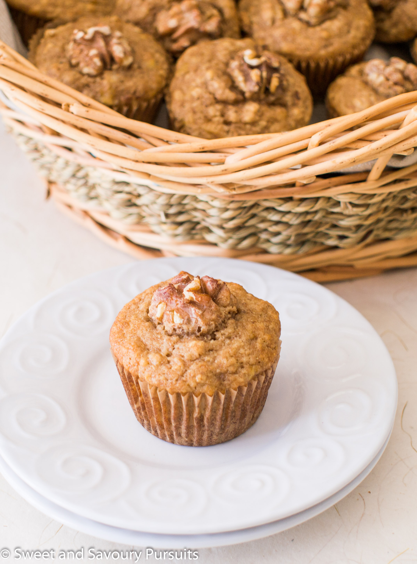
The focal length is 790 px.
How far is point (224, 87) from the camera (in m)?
0.419
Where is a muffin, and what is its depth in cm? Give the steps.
Position in the image: (196, 357)
Edges: (186, 273), (206, 445)
Apparent size = √((206 − 186)² + (445 − 273)²) = 173 px
Actual size ≈ 7.3 cm
Distance = focal length × actual size ÷ apparent size = 790 × 7.3 ÷ 173 = 33.3 cm
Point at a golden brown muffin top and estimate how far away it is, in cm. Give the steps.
Position in the image: (198, 349)
Edges: (111, 347), (279, 340)
Apparent size = √((279 − 111)² + (347 − 340)²) = 168 px
Actual size ≈ 7.0 cm
Distance = focal length × actual size ÷ apparent size = 790 × 7.0 ÷ 168 = 32.9 cm
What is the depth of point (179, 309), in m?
0.332
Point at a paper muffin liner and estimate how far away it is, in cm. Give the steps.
Position in the image: (196, 409)
Edges: (132, 409), (263, 406)
Apparent size = √((263 − 132)² + (409 − 406)²) = 131 px
Actual size ≈ 5.5 cm
Distance = focal length × actual size ÷ apparent size = 790 × 5.5 ÷ 131 = 33.2 cm
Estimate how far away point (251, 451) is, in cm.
33.4
